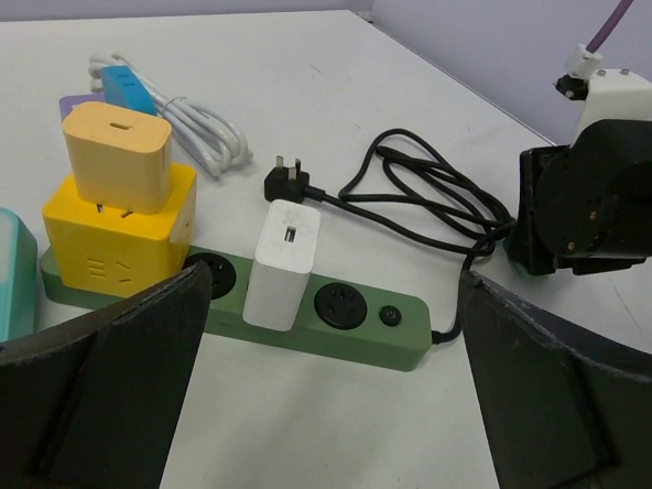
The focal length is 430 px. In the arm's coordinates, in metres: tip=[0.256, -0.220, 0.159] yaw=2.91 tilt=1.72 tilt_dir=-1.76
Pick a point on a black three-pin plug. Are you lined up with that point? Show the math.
Black three-pin plug: pixel (286, 181)
Spot straight below the gripper: (267, 443)
Error right in the picture: about -0.020 m (measured in the arm's xy plane; from this camera angle, the point appears right of the landing spot)
Error up in the picture: about 0.206 m
Picture right, in the arm's axes = (cos(yaw), sin(yaw)) = (cos(2.91), sin(2.91)) = (-0.973, 0.230)
Picture up, in the arm's axes = (-sin(yaw), cos(yaw)) = (-0.230, -0.973)
Move = error right * picture right + error up * picture up = -0.020 * (-0.973, 0.230) + 0.206 * (-0.230, -0.973) = (-0.028, -0.205) m
Target = tip + move = (0.256, -0.220) + (-0.028, -0.205) = (0.228, -0.425) m
Length of the move = sqrt((-0.028)^2 + (-0.205)^2) = 0.207 m
Lined up (within 0.02 m)? 0.207 >= 0.02, so no
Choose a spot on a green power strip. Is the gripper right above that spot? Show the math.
Green power strip: pixel (363, 318)
Spot straight below the gripper: (267, 443)
Error right in the picture: about 0.049 m
Error up in the picture: about 0.076 m
Picture right, in the arm's axes = (cos(yaw), sin(yaw)) = (cos(2.91), sin(2.91)) = (-0.973, 0.230)
Picture up, in the arm's axes = (-sin(yaw), cos(yaw)) = (-0.230, -0.973)
Move = error right * picture right + error up * picture up = 0.049 * (-0.973, 0.230) + 0.076 * (-0.230, -0.973) = (-0.065, -0.063) m
Target = tip + move = (0.256, -0.220) + (-0.065, -0.063) = (0.191, -0.283) m
Length of the move = sqrt((-0.065)^2 + (-0.063)^2) = 0.091 m
Lined up (within 0.02 m)? 0.091 >= 0.02, so no
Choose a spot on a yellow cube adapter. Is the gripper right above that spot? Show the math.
Yellow cube adapter: pixel (116, 230)
Spot straight below the gripper: (267, 443)
Error right in the picture: about -0.097 m
Error up in the picture: about 0.053 m
Picture right, in the arm's axes = (cos(yaw), sin(yaw)) = (cos(2.91), sin(2.91)) = (-0.973, 0.230)
Picture up, in the arm's axes = (-sin(yaw), cos(yaw)) = (-0.230, -0.973)
Move = error right * picture right + error up * picture up = -0.097 * (-0.973, 0.230) + 0.053 * (-0.230, -0.973) = (0.082, -0.074) m
Target = tip + move = (0.256, -0.220) + (0.082, -0.074) = (0.338, -0.294) m
Length of the move = sqrt(0.082^2 + (-0.074)^2) = 0.110 m
Lined up (within 0.02 m)? 0.110 >= 0.02, so no
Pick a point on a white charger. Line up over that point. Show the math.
White charger: pixel (281, 263)
Spot straight below the gripper: (267, 443)
Error right in the picture: about -0.015 m (measured in the arm's xy plane; from this camera angle, the point appears right of the landing spot)
Error up in the picture: about 0.055 m
Picture right, in the arm's axes = (cos(yaw), sin(yaw)) = (cos(2.91), sin(2.91)) = (-0.973, 0.230)
Picture up, in the arm's axes = (-sin(yaw), cos(yaw)) = (-0.230, -0.973)
Move = error right * picture right + error up * picture up = -0.015 * (-0.973, 0.230) + 0.055 * (-0.230, -0.973) = (0.002, -0.057) m
Target = tip + move = (0.256, -0.220) + (0.002, -0.057) = (0.258, -0.277) m
Length of the move = sqrt(0.002^2 + (-0.057)^2) = 0.057 m
Lined up already (within 0.02 m)? 0.057 >= 0.02, so no
